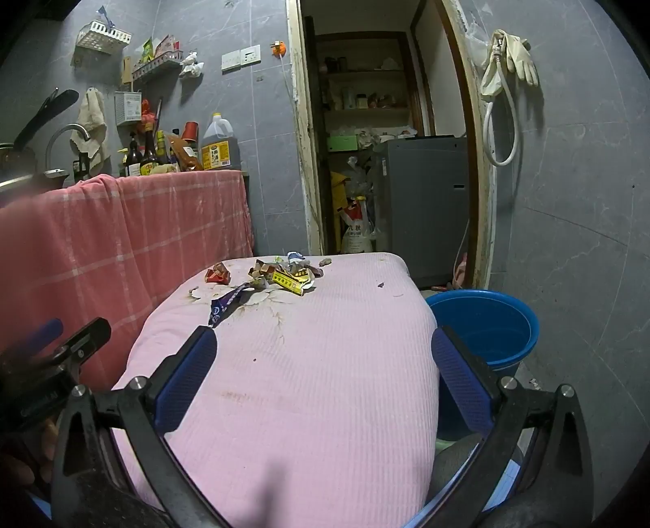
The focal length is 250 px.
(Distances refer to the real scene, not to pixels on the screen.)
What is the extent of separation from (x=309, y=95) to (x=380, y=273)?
2.547 ft

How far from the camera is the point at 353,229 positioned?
1.825 m

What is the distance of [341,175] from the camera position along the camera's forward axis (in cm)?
178.6

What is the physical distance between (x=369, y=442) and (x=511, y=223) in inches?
40.90

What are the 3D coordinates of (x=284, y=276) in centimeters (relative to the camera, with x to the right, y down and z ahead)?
(-5.8, 3.0, 39.9)

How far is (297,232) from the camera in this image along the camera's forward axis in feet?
3.122

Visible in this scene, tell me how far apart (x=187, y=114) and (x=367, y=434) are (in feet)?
3.853

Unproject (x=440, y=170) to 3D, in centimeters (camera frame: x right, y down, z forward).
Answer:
(62.6, -45.6, 114.3)

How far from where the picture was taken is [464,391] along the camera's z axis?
0.223ft

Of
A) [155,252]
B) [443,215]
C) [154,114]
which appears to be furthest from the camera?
[443,215]

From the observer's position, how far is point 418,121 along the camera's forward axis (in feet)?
5.787

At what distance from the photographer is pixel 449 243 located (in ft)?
4.105

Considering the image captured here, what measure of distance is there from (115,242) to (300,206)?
0.685m

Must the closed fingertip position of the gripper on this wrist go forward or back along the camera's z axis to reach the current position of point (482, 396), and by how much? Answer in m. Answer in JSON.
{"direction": "back", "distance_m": 0.072}

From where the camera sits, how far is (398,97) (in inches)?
70.19

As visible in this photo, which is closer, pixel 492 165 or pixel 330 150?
pixel 492 165

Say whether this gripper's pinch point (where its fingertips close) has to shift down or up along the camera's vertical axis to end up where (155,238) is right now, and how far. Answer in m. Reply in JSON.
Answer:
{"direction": "up", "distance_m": 0.076}

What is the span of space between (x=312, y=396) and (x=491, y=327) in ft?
1.590

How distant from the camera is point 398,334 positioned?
0.274m

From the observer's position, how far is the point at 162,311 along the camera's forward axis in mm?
358

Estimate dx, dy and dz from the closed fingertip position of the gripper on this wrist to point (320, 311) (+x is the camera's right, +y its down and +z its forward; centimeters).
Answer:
(-0.1, 3.6, 20.2)

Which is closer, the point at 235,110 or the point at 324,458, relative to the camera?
the point at 324,458

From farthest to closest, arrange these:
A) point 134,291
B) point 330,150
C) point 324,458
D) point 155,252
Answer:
point 330,150 > point 155,252 > point 134,291 > point 324,458

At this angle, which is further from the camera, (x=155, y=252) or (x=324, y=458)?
(x=155, y=252)

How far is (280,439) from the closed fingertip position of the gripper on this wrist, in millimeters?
117

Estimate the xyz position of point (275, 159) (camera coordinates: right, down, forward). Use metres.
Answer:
(-0.168, -0.365, 0.868)

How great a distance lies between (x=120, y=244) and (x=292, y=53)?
2.954ft
